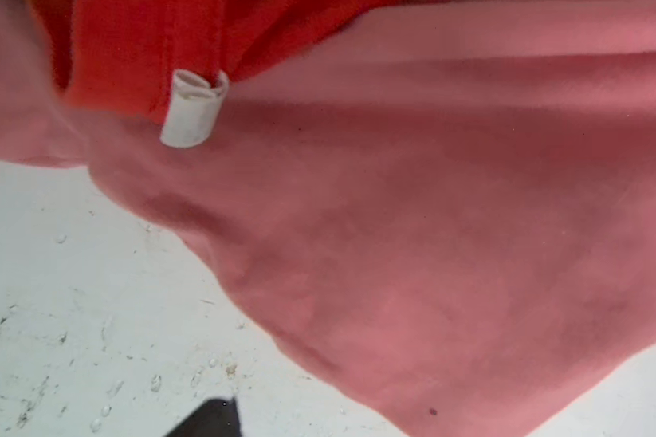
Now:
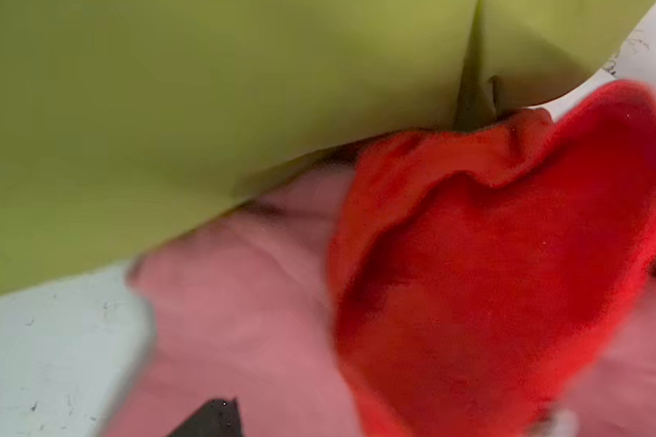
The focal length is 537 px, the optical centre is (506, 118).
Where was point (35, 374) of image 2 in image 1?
[66, 300]
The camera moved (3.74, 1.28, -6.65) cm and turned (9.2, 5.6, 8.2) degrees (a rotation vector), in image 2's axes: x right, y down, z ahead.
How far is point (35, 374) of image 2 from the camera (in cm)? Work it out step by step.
In image 1: (66, 300)
Lens distortion: small, but non-square pixels can throw off triangulation
Depth ~ 23.9 cm
